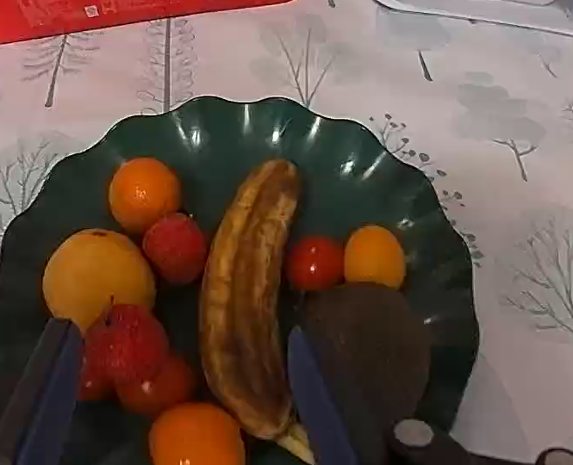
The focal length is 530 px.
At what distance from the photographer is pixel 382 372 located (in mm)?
199

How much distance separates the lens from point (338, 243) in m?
0.28

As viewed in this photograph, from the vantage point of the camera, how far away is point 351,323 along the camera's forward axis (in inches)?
8.07

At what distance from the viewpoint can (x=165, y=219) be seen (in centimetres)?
24.3

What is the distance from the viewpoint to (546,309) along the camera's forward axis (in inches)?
10.72

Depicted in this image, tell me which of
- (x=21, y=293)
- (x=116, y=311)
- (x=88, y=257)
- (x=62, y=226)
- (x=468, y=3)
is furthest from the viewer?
(x=468, y=3)

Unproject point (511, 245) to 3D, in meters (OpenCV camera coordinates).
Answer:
(0.133, 0.010, 0.291)

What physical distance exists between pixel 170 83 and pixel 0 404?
0.975 feet

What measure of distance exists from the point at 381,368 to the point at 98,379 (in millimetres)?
122

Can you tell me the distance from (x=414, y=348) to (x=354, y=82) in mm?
205

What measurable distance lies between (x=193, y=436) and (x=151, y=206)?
11.5 cm

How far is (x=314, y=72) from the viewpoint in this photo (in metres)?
0.35

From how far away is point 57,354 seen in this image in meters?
0.10

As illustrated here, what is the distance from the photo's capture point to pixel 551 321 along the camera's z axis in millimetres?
269

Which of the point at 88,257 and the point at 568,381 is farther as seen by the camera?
the point at 568,381

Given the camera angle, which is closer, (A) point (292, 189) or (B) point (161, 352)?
(B) point (161, 352)

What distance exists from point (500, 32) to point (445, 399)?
0.30 metres

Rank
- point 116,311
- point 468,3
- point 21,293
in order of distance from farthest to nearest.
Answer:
point 468,3
point 21,293
point 116,311

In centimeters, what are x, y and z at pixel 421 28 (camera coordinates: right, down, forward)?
(11.1, -15.5, 38.1)

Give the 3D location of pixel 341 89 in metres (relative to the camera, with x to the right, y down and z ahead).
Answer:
(0.039, -0.094, 0.343)

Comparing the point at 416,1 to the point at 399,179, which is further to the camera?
the point at 416,1

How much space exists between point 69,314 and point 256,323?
8.3 centimetres

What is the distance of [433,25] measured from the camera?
15.12 inches
